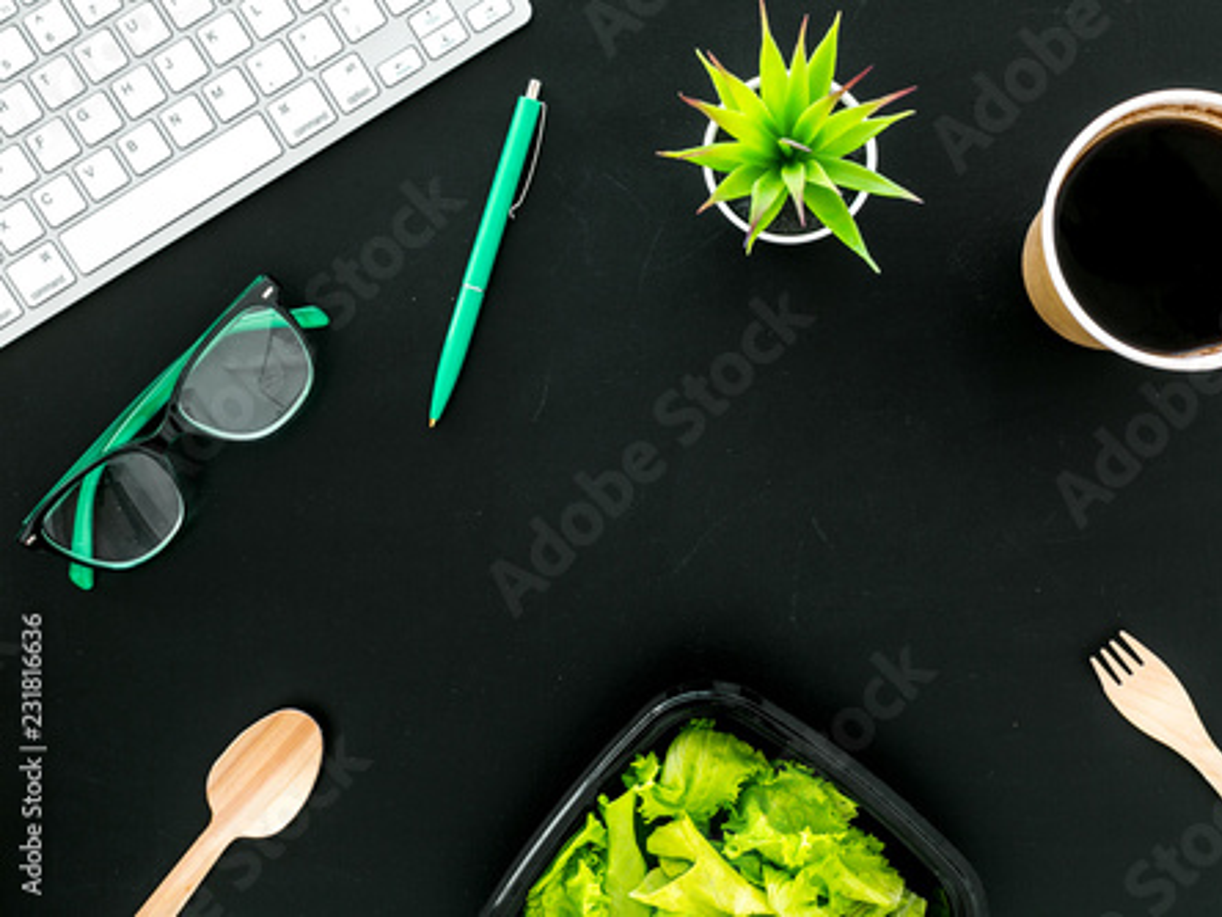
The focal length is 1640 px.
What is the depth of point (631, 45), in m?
0.62
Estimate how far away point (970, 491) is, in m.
0.63
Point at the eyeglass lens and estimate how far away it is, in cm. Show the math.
Pixel: (116, 510)
Edges: (50, 541), (174, 488)
Size in the image = sqrt((174 - 50)^2 + (541 - 488)^2) = 135 px
Real size ≈ 5.3 cm
Distance = focal length * real size / size in the image = 1640 * 5.3 / 135 = 64.4 cm
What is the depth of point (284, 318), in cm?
61.8
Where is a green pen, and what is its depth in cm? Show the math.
Pixel: (485, 246)
Edges: (430, 425), (538, 81)
Size in the image = sqrt((538 - 430)^2 + (425 - 81)^2) = 361 px
Real size ≈ 13.7 cm
Distance = focal length * real size / size in the image = 1640 * 13.7 / 361 = 62.2 cm
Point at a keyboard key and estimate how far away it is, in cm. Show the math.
Pixel: (172, 194)
Edges: (72, 254), (271, 130)
Size in the image = sqrt((271 - 72)^2 + (254 - 130)^2) = 234 px
Real size ≈ 8.8 cm
Distance = focal length * real size / size in the image = 1640 * 8.8 / 234 = 61.7 cm
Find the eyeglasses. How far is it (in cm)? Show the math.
Pixel: (174, 408)
Edges: (61, 552), (306, 307)
Size in the image = sqrt((306 - 61)^2 + (552 - 307)^2) = 346 px
Real size ≈ 13.5 cm
Distance = focal length * real size / size in the image = 1640 * 13.5 / 346 = 64.0 cm
